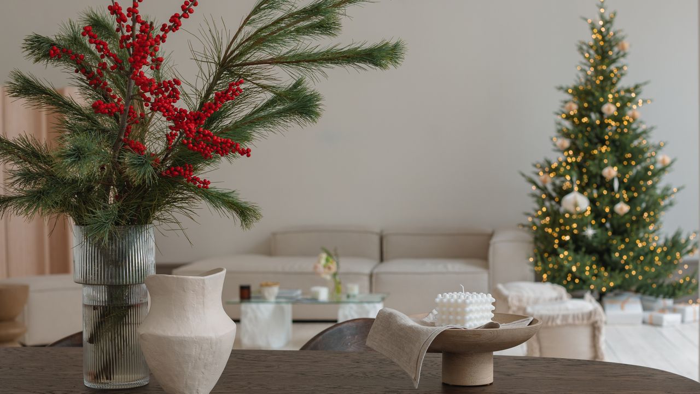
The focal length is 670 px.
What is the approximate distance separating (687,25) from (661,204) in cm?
182

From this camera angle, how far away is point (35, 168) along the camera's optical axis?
40.1 inches

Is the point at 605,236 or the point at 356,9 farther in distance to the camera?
the point at 356,9

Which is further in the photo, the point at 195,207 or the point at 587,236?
the point at 587,236

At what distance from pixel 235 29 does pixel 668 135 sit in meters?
3.78

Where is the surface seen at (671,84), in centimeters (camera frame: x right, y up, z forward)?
(278, 97, 577)

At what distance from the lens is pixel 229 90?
1.00 metres

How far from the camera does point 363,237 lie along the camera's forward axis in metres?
5.93

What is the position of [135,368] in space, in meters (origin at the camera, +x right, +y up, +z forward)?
(-0.33, -0.27, 1.04)

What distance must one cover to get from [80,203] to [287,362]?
46cm

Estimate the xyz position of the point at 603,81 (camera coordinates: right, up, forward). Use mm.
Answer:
(1923, 873, 5055)

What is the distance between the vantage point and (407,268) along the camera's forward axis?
16.8 ft

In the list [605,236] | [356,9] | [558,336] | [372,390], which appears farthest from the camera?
[356,9]

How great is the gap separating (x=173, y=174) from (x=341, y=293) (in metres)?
3.53

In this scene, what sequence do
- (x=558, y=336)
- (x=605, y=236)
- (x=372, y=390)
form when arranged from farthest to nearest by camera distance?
(x=605, y=236), (x=558, y=336), (x=372, y=390)

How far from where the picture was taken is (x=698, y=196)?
5738mm

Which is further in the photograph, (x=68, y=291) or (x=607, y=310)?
(x=607, y=310)

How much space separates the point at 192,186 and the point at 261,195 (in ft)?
17.3

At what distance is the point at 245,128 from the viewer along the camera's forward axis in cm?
109

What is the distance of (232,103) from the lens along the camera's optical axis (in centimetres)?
108

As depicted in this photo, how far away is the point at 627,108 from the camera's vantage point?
5.09 meters

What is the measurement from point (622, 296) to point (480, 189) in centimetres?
158

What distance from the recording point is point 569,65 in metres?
5.88
